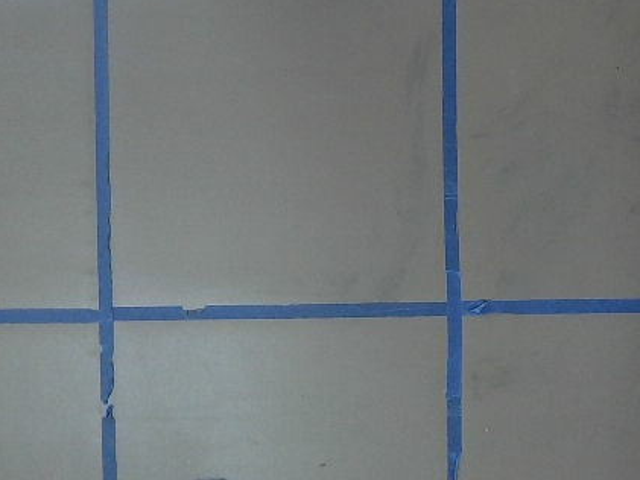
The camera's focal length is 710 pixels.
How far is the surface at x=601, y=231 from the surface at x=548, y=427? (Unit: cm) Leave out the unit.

14.1

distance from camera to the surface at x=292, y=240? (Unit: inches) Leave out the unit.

19.5

